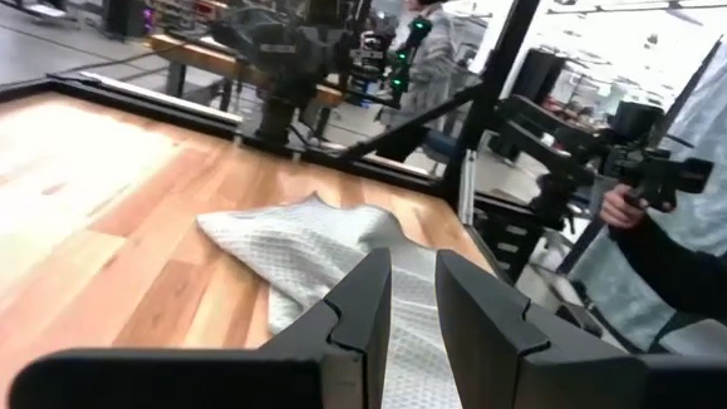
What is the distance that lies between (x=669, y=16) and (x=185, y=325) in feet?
15.630

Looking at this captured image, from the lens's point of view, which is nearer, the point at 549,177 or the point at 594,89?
the point at 549,177

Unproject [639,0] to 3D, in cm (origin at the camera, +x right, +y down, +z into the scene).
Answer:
(264.3, -195.1, 375.9)

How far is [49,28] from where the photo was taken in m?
4.124

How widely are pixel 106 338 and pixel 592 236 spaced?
300.0cm

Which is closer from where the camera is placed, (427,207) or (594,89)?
(427,207)

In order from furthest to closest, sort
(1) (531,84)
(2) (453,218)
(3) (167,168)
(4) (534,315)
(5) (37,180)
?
(1) (531,84) > (2) (453,218) > (3) (167,168) > (5) (37,180) > (4) (534,315)

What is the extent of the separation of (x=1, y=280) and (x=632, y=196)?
78.1 centimetres

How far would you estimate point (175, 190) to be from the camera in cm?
52.6

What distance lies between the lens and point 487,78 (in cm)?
77.5

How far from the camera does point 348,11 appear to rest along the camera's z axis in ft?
2.000

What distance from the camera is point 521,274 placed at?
0.914m

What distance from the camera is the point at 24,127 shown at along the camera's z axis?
0.563m

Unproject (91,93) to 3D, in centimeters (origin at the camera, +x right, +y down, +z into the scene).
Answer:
(-48.7, -19.9, 73.5)

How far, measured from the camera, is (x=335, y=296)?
77 mm

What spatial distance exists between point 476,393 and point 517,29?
800mm

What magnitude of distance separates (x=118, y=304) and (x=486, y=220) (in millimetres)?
714

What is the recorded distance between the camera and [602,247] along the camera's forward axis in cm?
254.4

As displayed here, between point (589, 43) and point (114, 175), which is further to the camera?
point (589, 43)

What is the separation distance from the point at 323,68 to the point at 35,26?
4845 mm

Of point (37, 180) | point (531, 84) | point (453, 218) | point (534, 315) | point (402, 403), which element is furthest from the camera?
point (531, 84)

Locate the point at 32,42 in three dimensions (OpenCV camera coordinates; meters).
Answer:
(-2.929, -1.439, 3.649)

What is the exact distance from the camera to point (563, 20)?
4.169m
